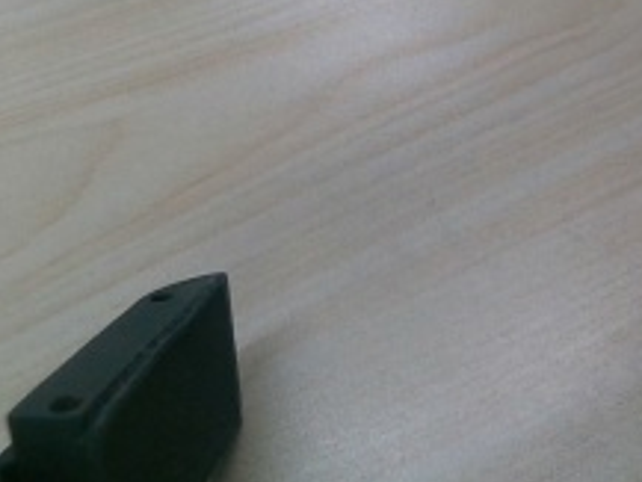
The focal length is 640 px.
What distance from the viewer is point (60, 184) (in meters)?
0.123

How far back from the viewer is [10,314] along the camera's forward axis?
0.362 feet

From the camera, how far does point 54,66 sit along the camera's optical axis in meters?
0.137

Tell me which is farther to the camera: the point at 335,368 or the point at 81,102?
the point at 81,102

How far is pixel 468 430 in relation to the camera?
0.095 meters

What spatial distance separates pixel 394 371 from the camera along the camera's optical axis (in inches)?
3.98

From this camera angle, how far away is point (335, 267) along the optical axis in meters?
0.111

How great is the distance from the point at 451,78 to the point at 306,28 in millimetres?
33

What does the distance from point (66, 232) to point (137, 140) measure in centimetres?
2.2

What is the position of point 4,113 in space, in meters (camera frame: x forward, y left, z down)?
(0.132, 0.058, -0.024)

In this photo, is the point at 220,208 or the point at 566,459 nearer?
the point at 566,459

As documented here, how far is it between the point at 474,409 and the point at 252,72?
0.261 feet

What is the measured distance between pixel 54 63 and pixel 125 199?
0.120ft

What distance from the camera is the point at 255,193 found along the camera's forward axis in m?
0.120

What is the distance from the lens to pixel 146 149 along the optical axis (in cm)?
12.6

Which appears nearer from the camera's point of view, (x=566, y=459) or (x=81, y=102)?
(x=566, y=459)

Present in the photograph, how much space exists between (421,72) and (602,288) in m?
0.057

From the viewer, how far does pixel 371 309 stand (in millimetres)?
107

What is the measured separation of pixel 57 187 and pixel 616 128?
105 millimetres

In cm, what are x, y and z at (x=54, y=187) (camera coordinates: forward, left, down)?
(12.3, 4.6, -0.9)

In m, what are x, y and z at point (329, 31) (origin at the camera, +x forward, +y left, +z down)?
(0.139, -0.002, -0.044)
